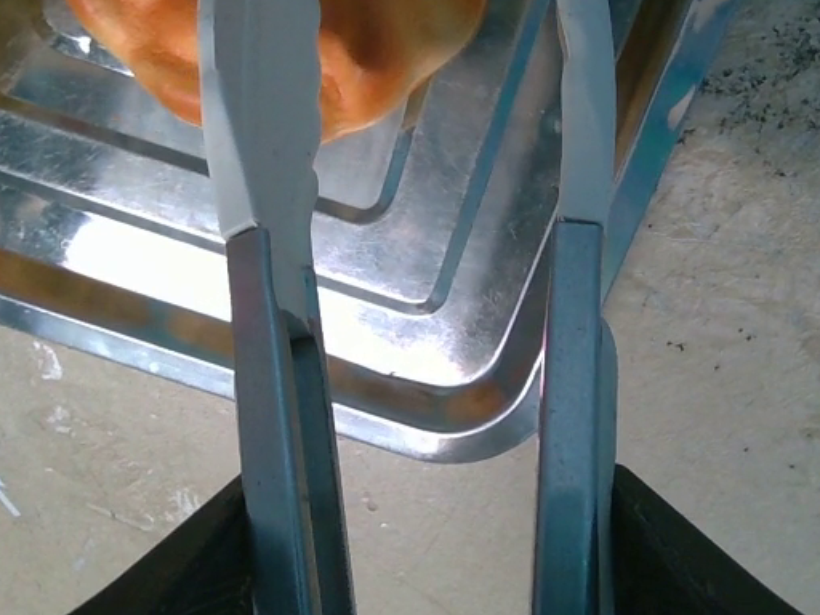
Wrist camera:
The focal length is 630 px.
Question: Must the jaws be moved left so they line up with the tray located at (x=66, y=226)?
Answer: Yes.

Question: Figure out the three-component gripper-frame offset to the round bun located at (x=404, y=2).
Answer: The fingertips need to go 7mm to the left, 64mm up and 83mm forward.

Question: How far should I advance the hand so its fingertips are level with the tray?
Answer: 107mm from the fingertips.

